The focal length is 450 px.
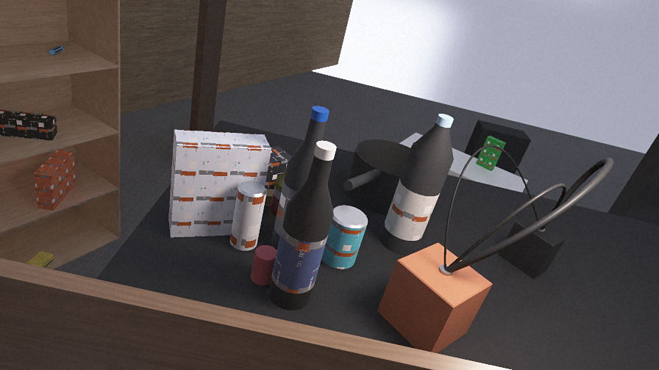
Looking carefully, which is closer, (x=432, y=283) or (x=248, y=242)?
(x=432, y=283)

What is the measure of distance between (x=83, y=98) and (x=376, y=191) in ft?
4.969

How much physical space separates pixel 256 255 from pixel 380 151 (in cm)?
56.7

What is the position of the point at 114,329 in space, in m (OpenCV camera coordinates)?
(-0.197, 0.132, 0.414)

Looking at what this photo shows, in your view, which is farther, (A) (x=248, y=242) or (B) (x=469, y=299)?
(A) (x=248, y=242)

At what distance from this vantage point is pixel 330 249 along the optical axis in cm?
87.7

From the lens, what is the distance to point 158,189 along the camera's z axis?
260.9cm

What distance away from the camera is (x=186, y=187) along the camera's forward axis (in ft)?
2.684

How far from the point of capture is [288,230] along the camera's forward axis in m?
0.706

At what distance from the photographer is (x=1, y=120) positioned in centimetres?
164.8

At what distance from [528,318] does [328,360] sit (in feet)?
2.087

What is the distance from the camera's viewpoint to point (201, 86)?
2576mm

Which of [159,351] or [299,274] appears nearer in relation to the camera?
[159,351]

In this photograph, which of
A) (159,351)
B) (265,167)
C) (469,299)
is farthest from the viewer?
(265,167)

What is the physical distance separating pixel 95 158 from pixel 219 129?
106.1cm

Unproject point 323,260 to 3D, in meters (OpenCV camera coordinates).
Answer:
(-0.011, 0.150, 0.898)

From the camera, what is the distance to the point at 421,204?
92.2 cm

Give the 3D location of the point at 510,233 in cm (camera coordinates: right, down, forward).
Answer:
(41.8, 11.3, 104.3)

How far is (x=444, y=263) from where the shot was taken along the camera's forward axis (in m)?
0.758

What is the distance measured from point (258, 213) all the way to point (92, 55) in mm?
1376

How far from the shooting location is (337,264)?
88.6cm

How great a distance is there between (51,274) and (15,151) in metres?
1.503

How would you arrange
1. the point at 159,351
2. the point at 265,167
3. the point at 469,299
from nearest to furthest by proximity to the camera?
the point at 159,351, the point at 469,299, the point at 265,167
